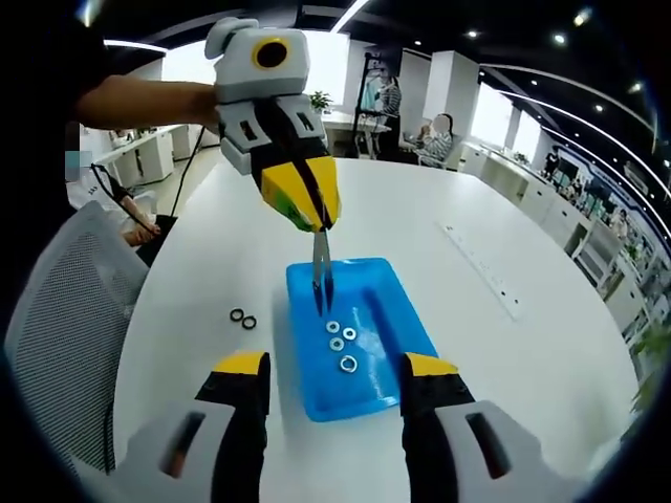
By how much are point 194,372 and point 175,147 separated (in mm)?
4272

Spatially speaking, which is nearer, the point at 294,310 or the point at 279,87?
the point at 279,87

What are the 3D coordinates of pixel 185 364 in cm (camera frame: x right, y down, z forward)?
(-16.6, 11.9, 18.0)

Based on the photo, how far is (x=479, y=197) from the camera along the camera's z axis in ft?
2.25

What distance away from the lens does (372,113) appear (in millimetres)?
1582

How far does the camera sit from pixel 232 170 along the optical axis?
2.020 feet

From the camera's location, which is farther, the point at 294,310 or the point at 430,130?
the point at 430,130

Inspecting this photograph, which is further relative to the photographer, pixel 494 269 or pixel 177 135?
pixel 177 135

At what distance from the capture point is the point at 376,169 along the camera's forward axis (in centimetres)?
72.2

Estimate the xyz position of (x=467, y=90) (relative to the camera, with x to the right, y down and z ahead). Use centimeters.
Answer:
(242.8, -308.2, 270.9)

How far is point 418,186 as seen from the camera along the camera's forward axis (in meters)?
0.65

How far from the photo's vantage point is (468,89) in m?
2.69

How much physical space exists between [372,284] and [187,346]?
244mm

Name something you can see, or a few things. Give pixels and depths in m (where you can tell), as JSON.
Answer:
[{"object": "mesh chair", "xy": [53, 335]}, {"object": "tweezers", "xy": [320, 262], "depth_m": 0.153}, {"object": "container", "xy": [388, 314], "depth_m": 0.254}]

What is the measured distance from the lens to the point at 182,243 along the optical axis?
33.0 cm

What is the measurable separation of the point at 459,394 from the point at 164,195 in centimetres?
294.8

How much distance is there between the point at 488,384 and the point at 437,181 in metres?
0.71

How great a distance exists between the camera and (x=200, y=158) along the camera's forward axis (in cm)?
306.1
